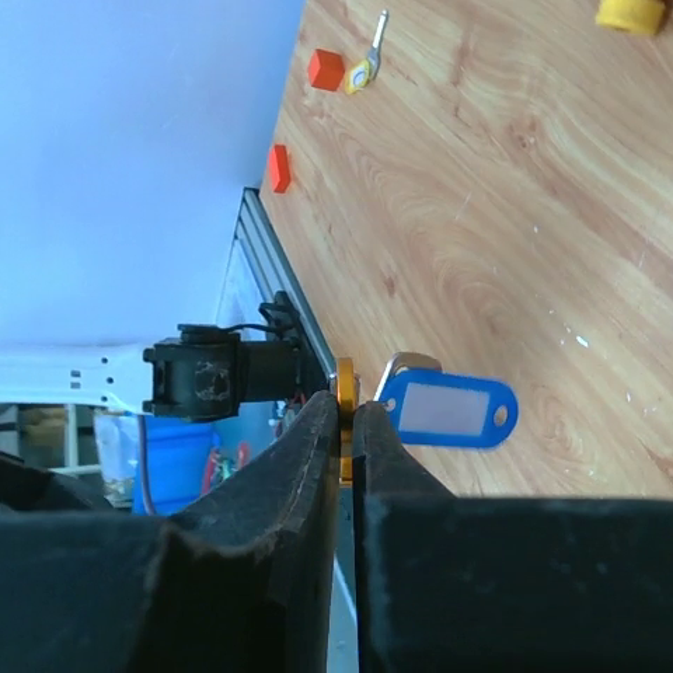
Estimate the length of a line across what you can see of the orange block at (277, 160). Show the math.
Physical span ≈ 5.6 cm
Edges: (275, 144), (281, 192)
Span in pixels = √((281 − 275)² + (192 − 144)²) = 48 px
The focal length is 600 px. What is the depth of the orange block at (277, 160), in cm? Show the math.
Distance from the camera = focal length × physical span / span in pixels = 600 × 5.6 / 48 = 70.0 cm
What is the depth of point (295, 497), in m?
0.085
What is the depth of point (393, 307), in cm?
47.4
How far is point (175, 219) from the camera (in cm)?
80.6
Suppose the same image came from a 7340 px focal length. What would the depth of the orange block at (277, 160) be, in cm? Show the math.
Distance from the camera = focal length × physical span / span in pixels = 7340 × 5.6 / 48 = 856.3 cm
